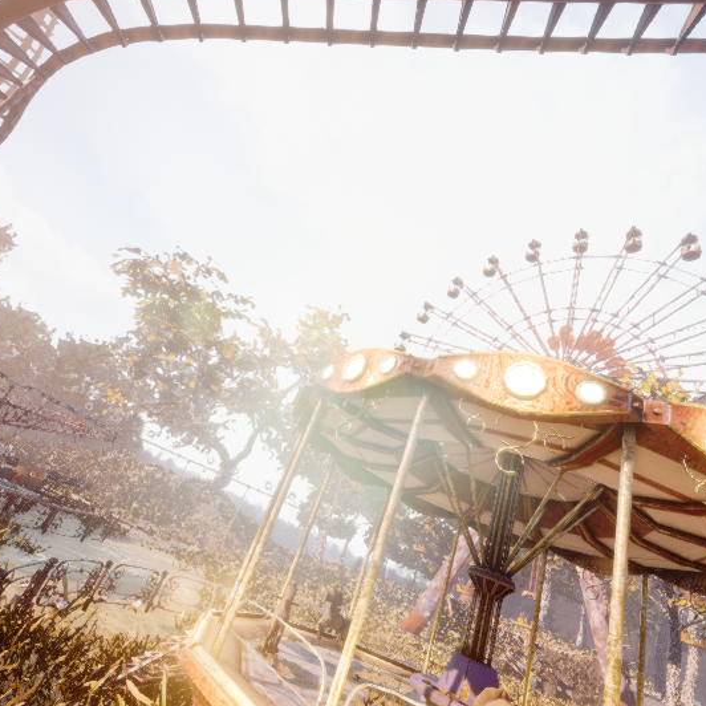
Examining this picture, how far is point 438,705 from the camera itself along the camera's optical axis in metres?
5.58

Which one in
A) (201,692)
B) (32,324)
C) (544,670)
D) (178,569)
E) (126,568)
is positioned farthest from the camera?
(32,324)

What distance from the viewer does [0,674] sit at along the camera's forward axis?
570cm

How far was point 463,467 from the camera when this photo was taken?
8.57 metres

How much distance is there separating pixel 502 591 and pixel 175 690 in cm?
589

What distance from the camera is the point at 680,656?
69.7ft

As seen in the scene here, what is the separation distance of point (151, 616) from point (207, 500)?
40262mm

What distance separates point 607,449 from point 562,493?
3854 mm

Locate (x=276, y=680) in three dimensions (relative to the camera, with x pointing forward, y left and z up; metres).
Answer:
(5.33, 0.96, -4.06)

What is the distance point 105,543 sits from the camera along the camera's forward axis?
1812cm

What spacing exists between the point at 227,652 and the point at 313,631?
4305 millimetres

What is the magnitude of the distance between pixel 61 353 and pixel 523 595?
236 ft

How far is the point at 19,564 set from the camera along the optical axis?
10.2m

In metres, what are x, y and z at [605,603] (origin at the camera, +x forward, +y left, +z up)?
(31.74, -18.31, -18.16)

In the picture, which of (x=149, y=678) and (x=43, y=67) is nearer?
(x=149, y=678)

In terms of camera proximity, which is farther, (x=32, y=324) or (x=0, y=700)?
(x=32, y=324)

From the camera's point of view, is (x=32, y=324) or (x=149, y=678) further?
(x=32, y=324)

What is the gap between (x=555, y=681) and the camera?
3156 cm

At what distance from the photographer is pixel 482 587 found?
6.60m

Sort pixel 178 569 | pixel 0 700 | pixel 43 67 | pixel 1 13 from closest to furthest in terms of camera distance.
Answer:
pixel 0 700, pixel 1 13, pixel 43 67, pixel 178 569

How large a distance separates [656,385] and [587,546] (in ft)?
66.9

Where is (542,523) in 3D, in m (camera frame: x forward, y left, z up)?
(8.62, -3.74, -3.39)

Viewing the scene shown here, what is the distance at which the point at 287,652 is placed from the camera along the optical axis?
6.88m
